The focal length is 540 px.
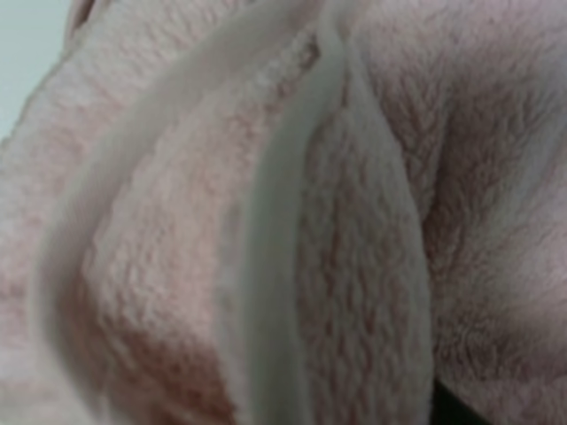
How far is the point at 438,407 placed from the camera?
0.268ft

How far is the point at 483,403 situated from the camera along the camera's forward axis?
0.478 feet

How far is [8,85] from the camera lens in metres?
0.140

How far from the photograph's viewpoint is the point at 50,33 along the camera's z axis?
14.5 cm

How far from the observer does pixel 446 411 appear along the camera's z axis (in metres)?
0.081

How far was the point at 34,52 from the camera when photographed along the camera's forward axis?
0.143m

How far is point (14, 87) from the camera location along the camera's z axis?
141 mm

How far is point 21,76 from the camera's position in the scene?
0.464 ft
